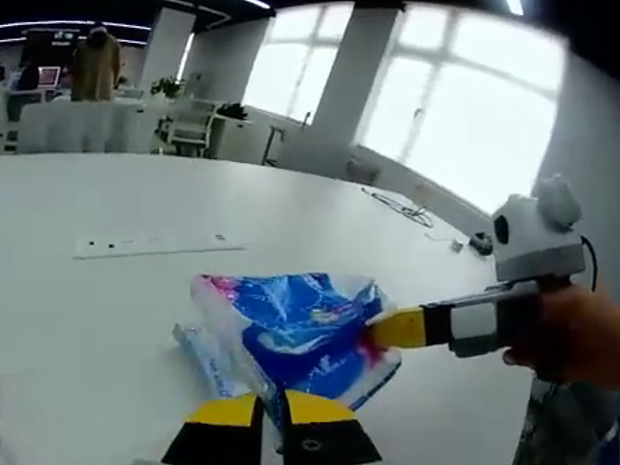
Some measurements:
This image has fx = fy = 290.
Operator: I'm trying to figure out how much farther back the spot at pixel (260,90) is than the spot at pixel (422,157). Any idea, in metres? Roughly is fine.
Robot: 1.6 meters.
Operator: I'm trying to figure out how much farther back the spot at pixel (360,61) is than the spot at pixel (377,193). Any idea, in metres? Roughly is fine.
Robot: 1.1 meters.
Operator: I'm trying to figure out how much farther back the spot at pixel (165,64) is than the spot at pixel (341,31). Any idea, in metres? Roughly is fine.
Robot: 1.5 meters.
Operator: From where this photo was taken, how far away is the spot at pixel (226,169), in metres? Roughly is fine.
Robot: 1.0 meters.
Operator: Roughly how far is the spot at pixel (226,169) from the spot at pixel (165,64) in the actual scene, in metres? Roughly is fine.
Robot: 5.2 meters.
